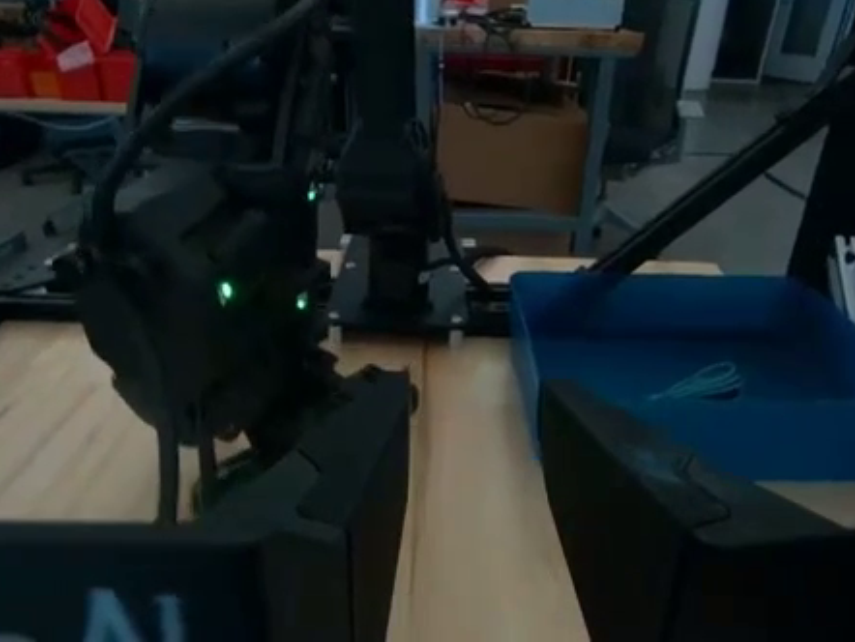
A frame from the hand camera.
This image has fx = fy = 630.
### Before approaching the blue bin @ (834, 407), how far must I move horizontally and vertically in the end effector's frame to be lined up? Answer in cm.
Right by 23.7 centimeters, down by 13.5 centimeters

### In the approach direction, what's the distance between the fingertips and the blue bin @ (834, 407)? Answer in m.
0.238 meters

